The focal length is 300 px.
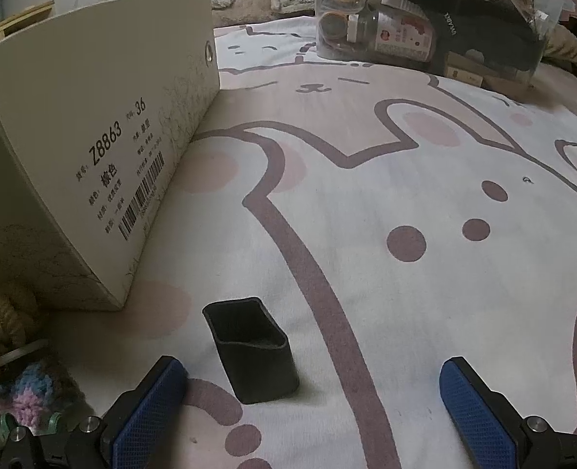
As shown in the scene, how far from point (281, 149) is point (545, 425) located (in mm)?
195

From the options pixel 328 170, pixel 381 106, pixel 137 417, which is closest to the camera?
pixel 137 417

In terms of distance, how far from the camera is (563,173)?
0.596 feet

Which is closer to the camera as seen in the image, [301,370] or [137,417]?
[137,417]

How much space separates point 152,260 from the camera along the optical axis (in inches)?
5.29

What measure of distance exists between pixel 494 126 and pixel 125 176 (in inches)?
12.03

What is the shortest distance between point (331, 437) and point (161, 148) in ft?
0.548

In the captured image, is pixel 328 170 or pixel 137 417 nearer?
pixel 137 417

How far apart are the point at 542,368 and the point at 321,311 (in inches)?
3.90

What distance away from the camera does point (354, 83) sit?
11.43 inches

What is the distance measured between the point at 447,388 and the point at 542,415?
4.8cm

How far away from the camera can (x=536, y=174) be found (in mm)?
176

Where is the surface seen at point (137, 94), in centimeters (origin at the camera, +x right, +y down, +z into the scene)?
(-7.6, -7.2, 12.5)

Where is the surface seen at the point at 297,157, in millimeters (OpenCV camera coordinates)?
(5, -48, 185)

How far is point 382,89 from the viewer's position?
27.9 cm

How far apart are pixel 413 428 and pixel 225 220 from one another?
0.405 feet

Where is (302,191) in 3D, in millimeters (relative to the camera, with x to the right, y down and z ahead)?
(7, -23, 162)

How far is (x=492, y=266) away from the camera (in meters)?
0.119

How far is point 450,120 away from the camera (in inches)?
9.04

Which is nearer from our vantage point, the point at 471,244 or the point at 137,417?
the point at 137,417

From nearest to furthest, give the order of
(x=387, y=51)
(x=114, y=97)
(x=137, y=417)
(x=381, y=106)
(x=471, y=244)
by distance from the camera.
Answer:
(x=137, y=417) < (x=114, y=97) < (x=471, y=244) < (x=381, y=106) < (x=387, y=51)

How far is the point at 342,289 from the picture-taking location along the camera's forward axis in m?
0.118

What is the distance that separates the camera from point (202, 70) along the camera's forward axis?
0.736 feet
